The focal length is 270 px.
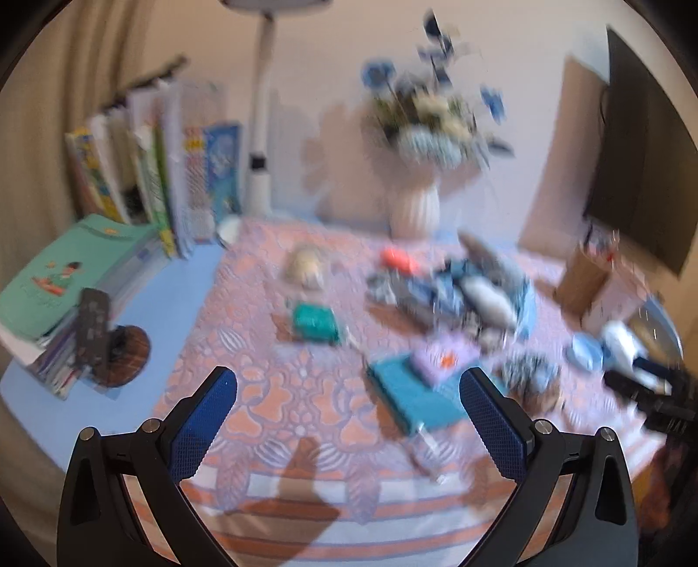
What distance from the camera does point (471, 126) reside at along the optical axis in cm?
36.7

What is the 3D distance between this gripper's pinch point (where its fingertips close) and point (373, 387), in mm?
126

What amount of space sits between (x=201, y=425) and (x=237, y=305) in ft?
0.773

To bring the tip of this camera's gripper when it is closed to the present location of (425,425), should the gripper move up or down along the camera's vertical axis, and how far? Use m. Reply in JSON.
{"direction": "down", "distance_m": 0.071}

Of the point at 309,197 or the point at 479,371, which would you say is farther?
the point at 309,197

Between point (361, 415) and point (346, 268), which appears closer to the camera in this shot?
point (361, 415)

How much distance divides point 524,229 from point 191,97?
75.0cm

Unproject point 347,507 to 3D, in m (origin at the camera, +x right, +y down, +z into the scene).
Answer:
(0.001, 0.157, 0.149)

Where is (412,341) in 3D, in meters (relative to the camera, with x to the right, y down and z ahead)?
(0.076, 0.057, 0.294)

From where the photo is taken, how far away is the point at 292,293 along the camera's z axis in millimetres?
322

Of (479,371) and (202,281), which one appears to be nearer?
(479,371)

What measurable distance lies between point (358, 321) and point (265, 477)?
0.200 m

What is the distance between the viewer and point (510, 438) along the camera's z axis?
0.200ft

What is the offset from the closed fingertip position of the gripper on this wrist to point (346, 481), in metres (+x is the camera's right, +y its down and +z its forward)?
(0.000, 0.109, 0.034)

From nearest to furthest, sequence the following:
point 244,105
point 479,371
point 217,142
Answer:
point 479,371 → point 217,142 → point 244,105

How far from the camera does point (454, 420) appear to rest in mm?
197

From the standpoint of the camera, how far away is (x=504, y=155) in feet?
1.460

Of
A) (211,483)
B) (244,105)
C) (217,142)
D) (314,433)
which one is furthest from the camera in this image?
(244,105)

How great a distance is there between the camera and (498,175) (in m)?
0.476

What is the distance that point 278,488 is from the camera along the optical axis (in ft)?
0.501

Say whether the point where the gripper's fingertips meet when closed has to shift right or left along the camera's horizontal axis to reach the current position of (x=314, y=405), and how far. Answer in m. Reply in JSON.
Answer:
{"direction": "left", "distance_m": 0.027}

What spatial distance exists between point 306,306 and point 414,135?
12.28 inches

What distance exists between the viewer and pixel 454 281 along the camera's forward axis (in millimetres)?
325

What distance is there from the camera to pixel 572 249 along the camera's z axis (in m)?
0.559

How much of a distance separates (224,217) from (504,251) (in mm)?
596

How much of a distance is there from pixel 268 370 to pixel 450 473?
188mm

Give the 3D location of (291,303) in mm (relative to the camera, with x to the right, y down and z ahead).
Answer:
(-65, 15, 317)
